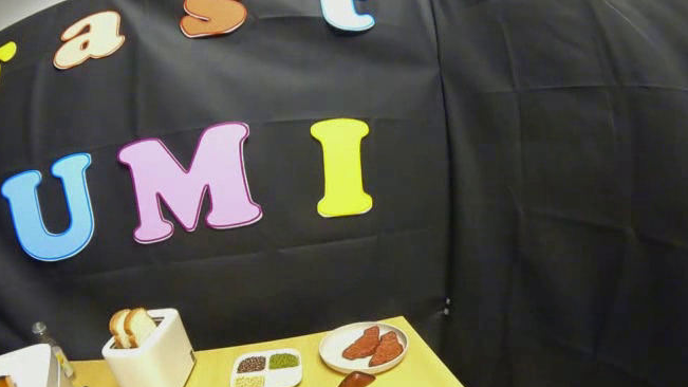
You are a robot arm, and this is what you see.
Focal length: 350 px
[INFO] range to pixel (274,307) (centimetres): 89.0
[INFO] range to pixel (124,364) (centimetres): 46.7
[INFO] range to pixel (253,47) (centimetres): 89.2
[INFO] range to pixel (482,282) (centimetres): 92.5
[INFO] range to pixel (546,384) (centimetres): 65.3
